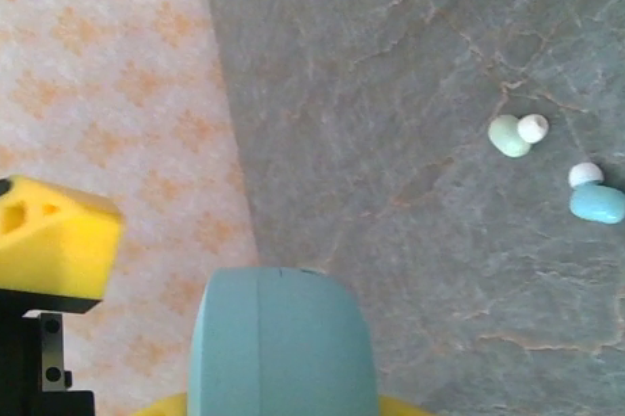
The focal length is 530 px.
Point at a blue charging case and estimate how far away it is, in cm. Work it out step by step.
Location: (281, 369)
Edges: (187, 405), (378, 405)
Size in the image = 378 - 187 = 191 px
True size ≈ 2.7 cm
Distance = focal length · true size / size in the image = 530 · 2.7 / 191 = 7.5 cm
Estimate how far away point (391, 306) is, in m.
0.393
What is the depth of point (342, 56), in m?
0.380
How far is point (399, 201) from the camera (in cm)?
35.3
